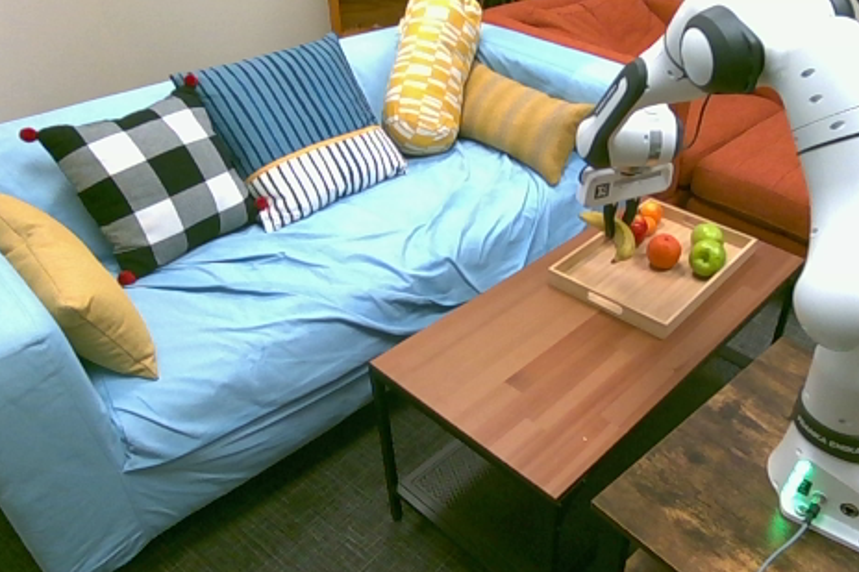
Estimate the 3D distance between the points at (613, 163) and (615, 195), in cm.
18.8
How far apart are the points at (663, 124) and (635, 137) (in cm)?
5.5
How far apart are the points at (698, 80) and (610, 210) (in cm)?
44.4
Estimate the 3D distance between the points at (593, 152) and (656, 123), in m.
0.117
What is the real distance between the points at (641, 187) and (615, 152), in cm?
23.5
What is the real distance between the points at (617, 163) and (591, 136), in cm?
6.5
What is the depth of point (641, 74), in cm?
105.9
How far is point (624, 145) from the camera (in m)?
1.202
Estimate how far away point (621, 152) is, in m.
1.207
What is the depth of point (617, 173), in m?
1.371
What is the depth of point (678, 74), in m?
1.026
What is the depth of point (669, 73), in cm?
103.4
